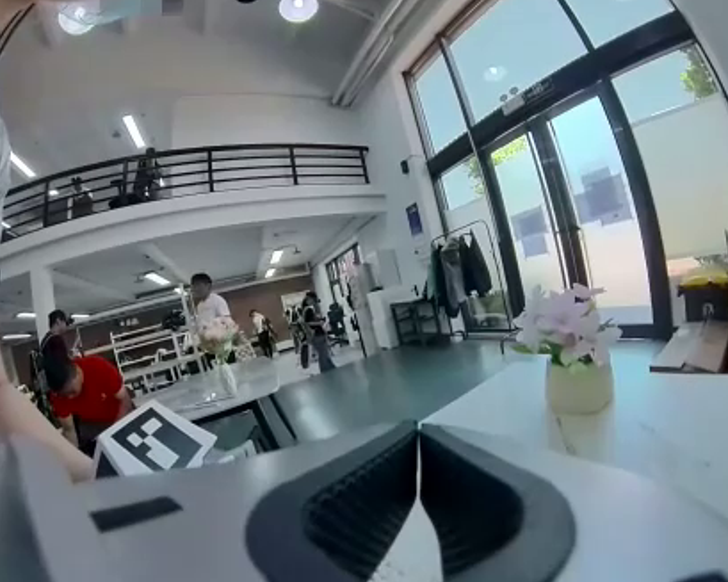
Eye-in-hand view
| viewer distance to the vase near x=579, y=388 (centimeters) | 29 |
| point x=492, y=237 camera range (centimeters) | 295 |
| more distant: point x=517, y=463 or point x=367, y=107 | point x=367, y=107 |
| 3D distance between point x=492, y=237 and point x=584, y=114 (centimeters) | 169 |
